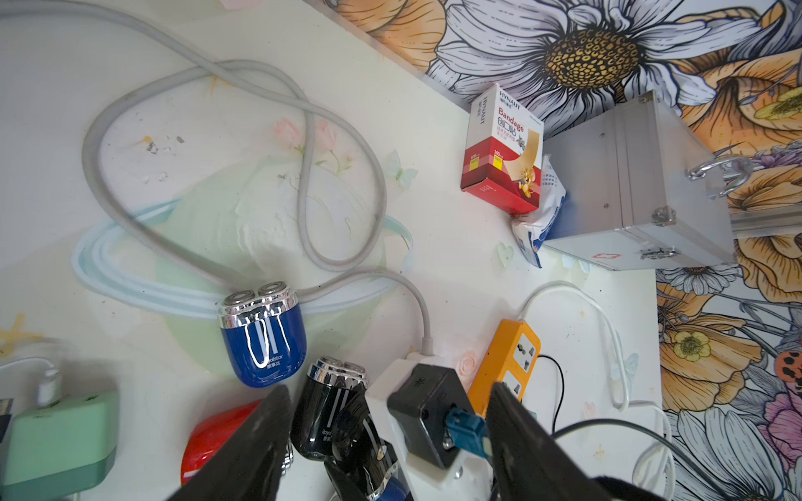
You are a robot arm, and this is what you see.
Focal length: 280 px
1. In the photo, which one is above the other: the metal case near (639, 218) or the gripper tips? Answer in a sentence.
In the photo, the metal case near (639, 218) is above the gripper tips.
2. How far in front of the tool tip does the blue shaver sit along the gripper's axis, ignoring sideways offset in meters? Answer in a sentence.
The along-axis distance from the fingertips to the blue shaver works out to 0.097 metres.
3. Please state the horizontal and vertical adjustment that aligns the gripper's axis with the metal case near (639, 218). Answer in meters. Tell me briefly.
Shift 0.286 metres to the right and 0.035 metres down.
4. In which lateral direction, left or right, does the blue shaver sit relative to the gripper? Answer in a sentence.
Relative to my fingers, the blue shaver is on my left.
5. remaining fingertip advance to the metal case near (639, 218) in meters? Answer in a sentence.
The approach-axis offset between the TCP and the metal case near (639, 218) is 0.239 metres.
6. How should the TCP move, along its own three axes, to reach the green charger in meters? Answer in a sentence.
Reaching the green charger means the fingers travel 0.188 metres to the left, 0.083 metres down and 0.031 metres forward.
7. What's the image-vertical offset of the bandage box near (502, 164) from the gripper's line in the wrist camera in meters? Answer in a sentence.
In gripper coordinates, the vertical delta from the gripper's pointing axis to the bandage box is 0.009 metres up.
